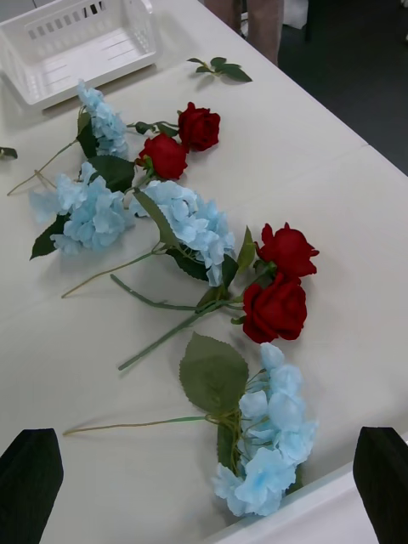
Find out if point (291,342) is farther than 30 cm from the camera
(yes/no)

Yes

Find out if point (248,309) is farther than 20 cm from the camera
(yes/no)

Yes

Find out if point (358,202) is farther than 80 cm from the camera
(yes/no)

No

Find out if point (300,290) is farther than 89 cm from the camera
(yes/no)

No

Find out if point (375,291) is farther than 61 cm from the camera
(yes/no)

No

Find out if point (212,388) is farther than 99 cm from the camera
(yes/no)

No

